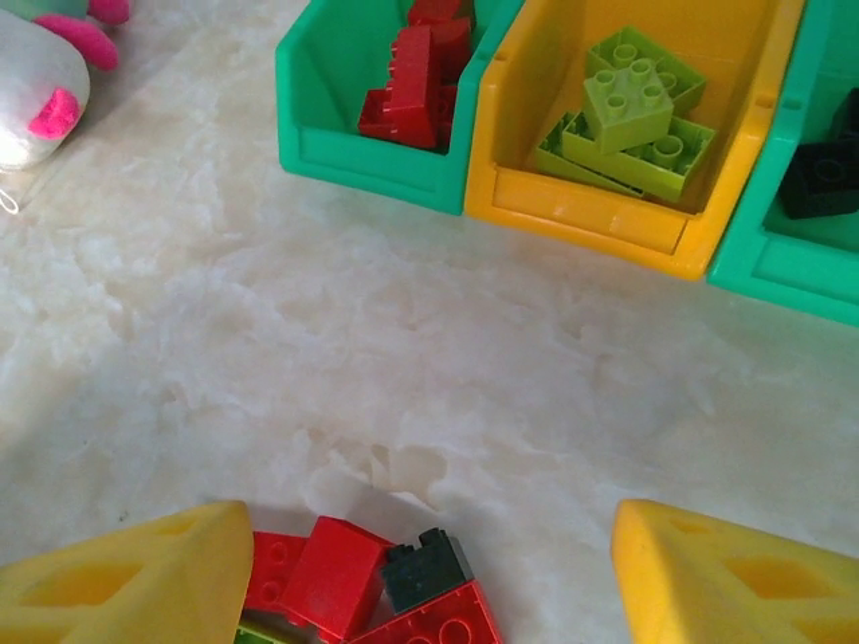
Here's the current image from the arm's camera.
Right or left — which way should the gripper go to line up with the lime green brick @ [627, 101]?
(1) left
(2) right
2
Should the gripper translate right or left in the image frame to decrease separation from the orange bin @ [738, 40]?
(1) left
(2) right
2
